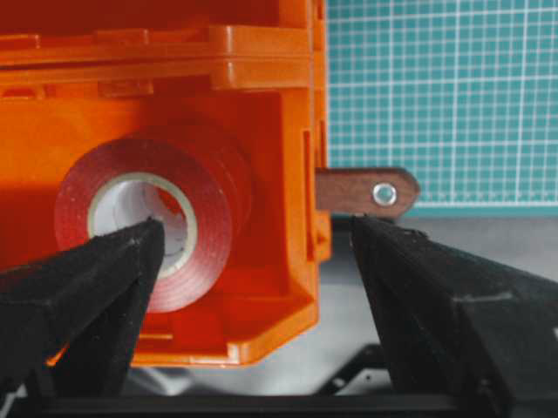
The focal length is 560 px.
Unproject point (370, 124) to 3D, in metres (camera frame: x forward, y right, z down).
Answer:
(0.452, 0.083, -0.066)

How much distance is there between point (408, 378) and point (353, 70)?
1.155ft

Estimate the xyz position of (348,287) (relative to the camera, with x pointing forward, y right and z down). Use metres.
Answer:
(0.482, 0.069, 0.072)

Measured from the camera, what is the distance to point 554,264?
0.46 metres

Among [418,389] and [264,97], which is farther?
[264,97]

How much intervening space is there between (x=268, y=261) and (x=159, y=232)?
3.95 inches

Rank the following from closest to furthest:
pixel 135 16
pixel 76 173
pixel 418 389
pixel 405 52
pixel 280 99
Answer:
pixel 418 389, pixel 76 173, pixel 280 99, pixel 135 16, pixel 405 52

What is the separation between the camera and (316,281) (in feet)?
0.75

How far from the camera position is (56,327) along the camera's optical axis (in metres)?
0.09

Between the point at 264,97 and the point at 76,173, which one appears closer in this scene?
the point at 76,173

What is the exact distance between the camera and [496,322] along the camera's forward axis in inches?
3.59

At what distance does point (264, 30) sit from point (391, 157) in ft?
0.95

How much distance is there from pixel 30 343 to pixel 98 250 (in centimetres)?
3.8

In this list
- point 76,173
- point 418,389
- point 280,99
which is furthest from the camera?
point 280,99

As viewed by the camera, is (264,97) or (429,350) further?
(264,97)

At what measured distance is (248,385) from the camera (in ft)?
1.70

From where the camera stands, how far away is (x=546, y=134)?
43.3cm

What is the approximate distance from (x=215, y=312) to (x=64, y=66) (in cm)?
10.6

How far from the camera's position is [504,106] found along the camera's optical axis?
434 millimetres

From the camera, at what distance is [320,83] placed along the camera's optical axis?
29.6 cm

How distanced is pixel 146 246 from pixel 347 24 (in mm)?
344

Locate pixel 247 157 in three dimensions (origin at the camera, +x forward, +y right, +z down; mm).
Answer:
(234, -9, -20)

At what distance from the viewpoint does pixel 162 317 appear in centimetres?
21.3
